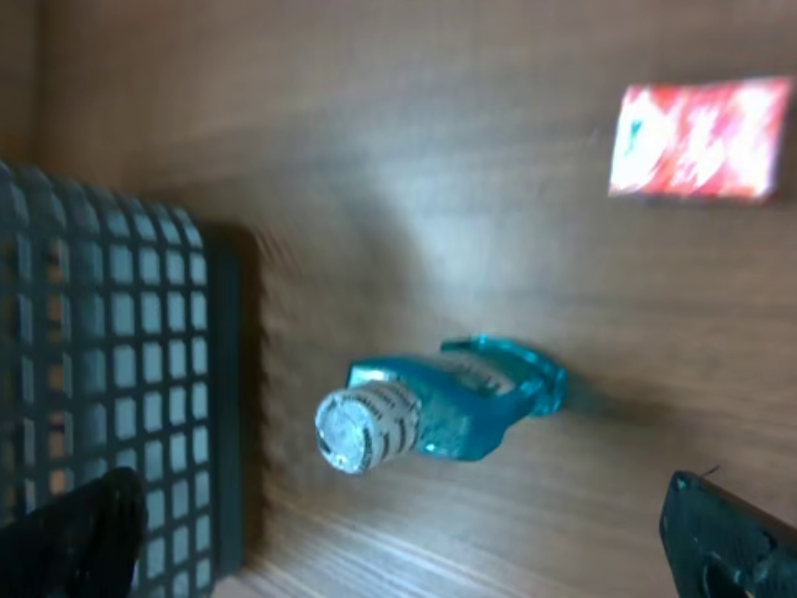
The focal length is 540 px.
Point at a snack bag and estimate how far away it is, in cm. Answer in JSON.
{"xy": [698, 138], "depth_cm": 26.2}
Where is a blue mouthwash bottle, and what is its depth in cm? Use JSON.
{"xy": [435, 404], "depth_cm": 22.2}
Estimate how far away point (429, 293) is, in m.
0.378
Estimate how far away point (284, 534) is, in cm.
45.3
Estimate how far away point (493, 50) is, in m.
0.350
